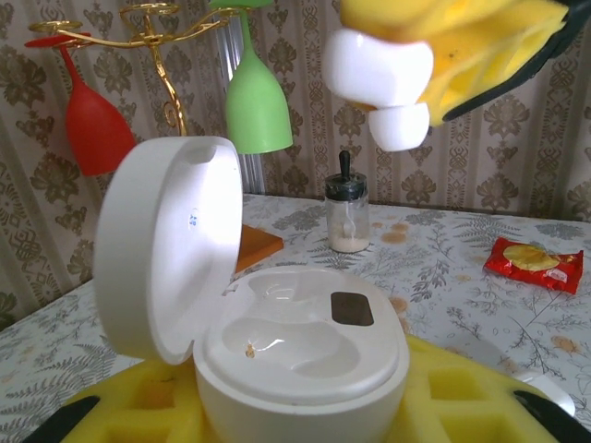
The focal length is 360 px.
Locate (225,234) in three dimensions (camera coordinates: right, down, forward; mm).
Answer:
(-19, 3, 96)

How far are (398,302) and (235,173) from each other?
1.233 ft

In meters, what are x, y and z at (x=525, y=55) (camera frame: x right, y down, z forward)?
(0.060, -0.044, 0.093)

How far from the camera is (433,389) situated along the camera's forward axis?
0.067m

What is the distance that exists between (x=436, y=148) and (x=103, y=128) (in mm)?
554

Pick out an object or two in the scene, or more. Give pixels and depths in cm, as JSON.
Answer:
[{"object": "white pebble-shaped plastic charging case", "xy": [305, 342], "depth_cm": 6.1}, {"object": "black cap", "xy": [346, 188], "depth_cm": 50.7}]

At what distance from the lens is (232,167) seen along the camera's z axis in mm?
90

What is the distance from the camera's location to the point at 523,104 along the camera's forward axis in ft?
1.906

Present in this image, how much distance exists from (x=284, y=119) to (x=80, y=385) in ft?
1.191

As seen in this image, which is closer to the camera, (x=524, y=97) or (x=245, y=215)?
(x=524, y=97)

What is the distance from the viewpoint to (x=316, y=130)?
2.553 feet

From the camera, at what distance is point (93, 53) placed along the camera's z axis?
1.770ft

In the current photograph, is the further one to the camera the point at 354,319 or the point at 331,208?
the point at 331,208

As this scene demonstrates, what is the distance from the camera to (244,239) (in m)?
0.592

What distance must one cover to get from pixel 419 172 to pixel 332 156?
186mm

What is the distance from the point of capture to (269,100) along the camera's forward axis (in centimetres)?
42.3

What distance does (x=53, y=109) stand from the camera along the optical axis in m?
0.498

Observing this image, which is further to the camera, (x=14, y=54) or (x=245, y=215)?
(x=245, y=215)
